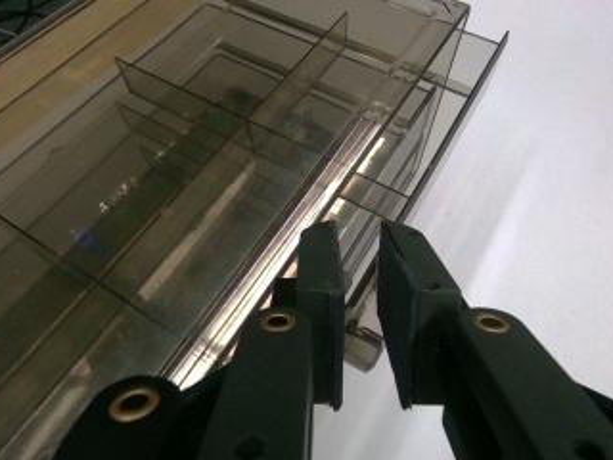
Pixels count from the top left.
In the real scene, point (154, 439) and point (447, 399) are separated by 48 mm, point to point.
Point (447, 399) appears at a camera distance of 72 mm.
The depth of point (523, 89) minus the depth of point (537, 200) comes out to 41 mm.
Point (579, 397) appears at a camera distance of 52 mm.
The camera is separated from point (579, 238) by 225 mm.
